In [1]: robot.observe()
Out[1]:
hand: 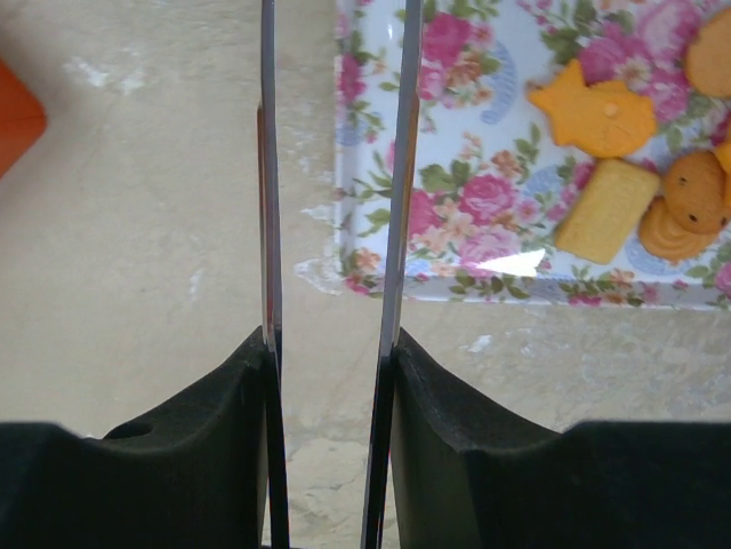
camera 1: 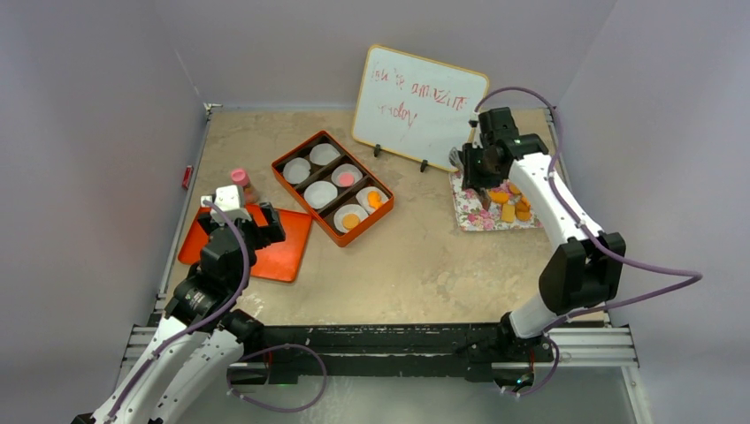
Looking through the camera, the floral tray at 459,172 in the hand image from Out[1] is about 28 centimeters away.
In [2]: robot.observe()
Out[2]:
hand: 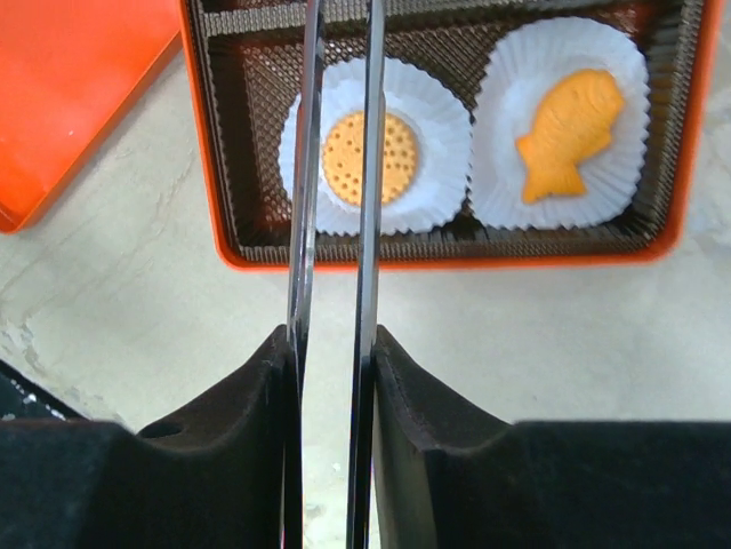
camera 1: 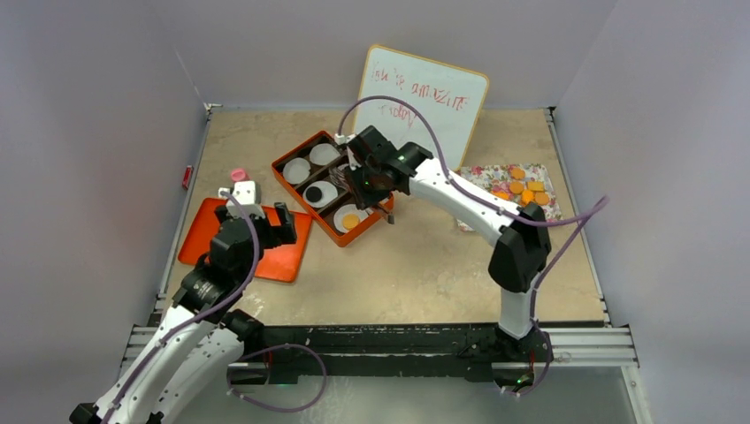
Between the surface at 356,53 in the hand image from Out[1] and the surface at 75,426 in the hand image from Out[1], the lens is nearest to the surface at 356,53 in the hand image from Out[1].
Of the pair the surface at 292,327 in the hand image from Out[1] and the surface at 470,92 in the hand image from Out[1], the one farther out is the surface at 292,327 in the hand image from Out[1].
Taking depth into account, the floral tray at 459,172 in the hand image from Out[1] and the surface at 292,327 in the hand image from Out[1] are 14 centimeters apart.
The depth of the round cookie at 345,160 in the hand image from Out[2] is 25 centimeters.
